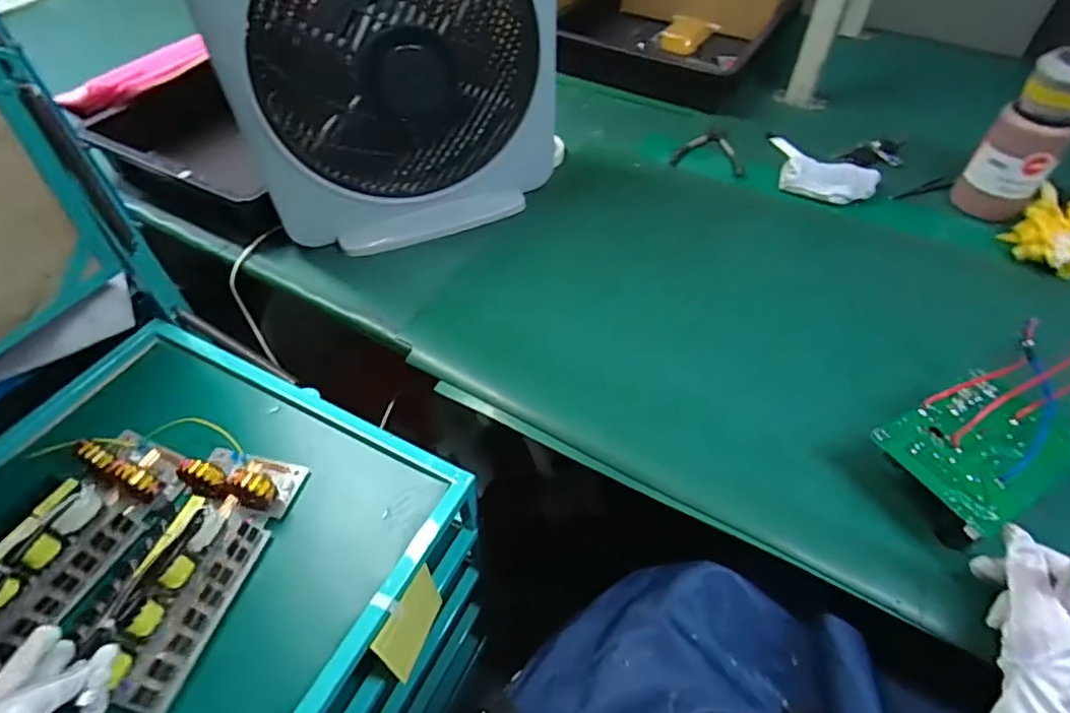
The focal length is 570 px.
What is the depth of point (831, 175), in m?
0.83
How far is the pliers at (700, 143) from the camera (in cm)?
88.2
